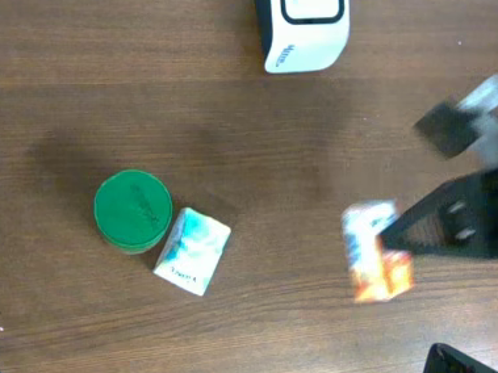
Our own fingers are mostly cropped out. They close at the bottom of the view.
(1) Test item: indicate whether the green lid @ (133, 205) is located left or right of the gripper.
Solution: left
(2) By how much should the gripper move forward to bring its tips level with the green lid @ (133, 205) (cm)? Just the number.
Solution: 26.0
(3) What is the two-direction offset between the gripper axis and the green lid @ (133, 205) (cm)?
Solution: 6.9 left, then 7.6 down
